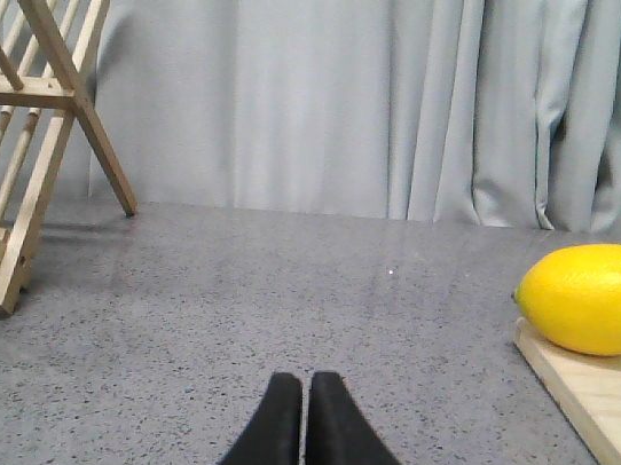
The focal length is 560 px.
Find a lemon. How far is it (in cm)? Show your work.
Pixel: (595, 298)
Opposite edges: (592, 244), (592, 355)
Apparent size = 355 − 244 = 111 px
Physical size ≈ 6.6 cm
Distance from the camera = focal length × physical size ÷ apparent size = 560 × 6.6 ÷ 111 = 33.3 cm
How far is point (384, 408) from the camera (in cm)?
31.2
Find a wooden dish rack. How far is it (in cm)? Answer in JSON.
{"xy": [48, 166], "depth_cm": 43.0}
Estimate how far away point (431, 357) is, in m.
0.37
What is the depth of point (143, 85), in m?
0.66
